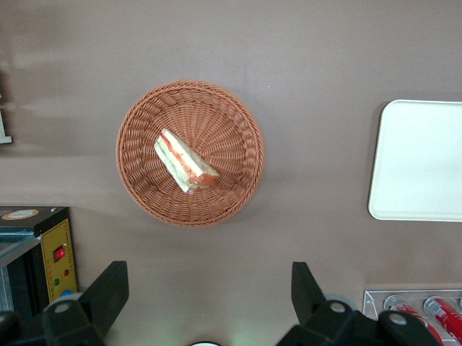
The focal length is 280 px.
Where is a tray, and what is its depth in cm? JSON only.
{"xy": [419, 158], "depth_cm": 61.1}
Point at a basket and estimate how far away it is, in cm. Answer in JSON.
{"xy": [136, 174], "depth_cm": 58.7}
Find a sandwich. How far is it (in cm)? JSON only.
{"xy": [185, 161], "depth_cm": 51.0}
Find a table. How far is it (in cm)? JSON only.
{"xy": [325, 58], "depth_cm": 56.8}
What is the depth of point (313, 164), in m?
0.615
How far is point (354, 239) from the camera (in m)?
0.654
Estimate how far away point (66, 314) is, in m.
0.101
